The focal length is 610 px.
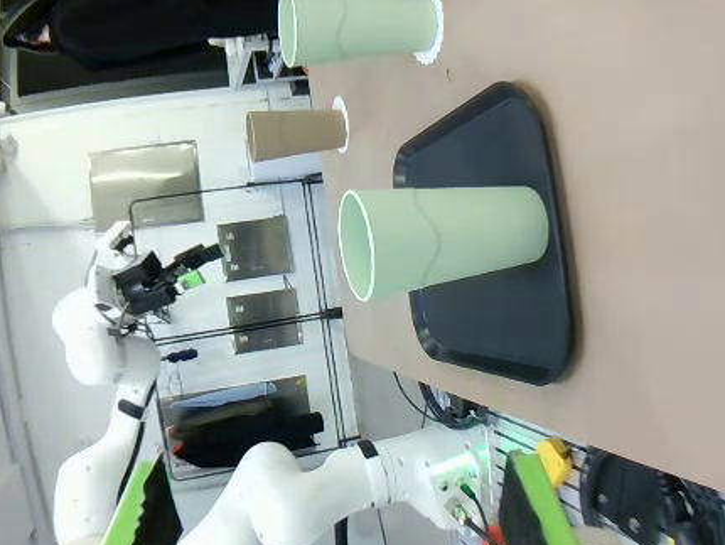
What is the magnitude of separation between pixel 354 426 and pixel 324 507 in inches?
131.94

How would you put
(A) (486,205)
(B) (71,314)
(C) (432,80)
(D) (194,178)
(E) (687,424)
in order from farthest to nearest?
1. (D) (194,178)
2. (B) (71,314)
3. (C) (432,80)
4. (A) (486,205)
5. (E) (687,424)

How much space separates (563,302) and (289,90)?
162.79 inches

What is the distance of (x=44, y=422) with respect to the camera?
381.0 cm

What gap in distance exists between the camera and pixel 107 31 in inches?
85.40

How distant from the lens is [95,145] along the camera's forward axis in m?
4.02

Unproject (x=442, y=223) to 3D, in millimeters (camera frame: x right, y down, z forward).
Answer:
(60, -36, 454)

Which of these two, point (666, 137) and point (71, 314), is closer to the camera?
point (666, 137)

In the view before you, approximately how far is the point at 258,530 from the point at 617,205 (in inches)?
28.17

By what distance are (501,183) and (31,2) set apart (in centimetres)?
239.0

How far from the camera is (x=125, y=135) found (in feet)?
13.37

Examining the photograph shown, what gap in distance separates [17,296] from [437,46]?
13.309 ft

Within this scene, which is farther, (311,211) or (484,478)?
(311,211)

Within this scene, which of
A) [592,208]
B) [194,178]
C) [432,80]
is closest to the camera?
[592,208]

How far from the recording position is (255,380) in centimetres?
403.4

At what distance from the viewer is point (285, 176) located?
13.518 feet

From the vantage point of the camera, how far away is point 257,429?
3.77 meters

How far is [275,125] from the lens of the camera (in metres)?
0.95

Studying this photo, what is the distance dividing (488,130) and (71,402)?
13.340 ft

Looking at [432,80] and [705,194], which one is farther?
[432,80]

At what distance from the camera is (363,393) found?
402.9 centimetres

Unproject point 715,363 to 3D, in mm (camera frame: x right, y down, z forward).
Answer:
(219, 54, 333)

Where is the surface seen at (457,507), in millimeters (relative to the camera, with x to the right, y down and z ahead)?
(159, 379, 944)
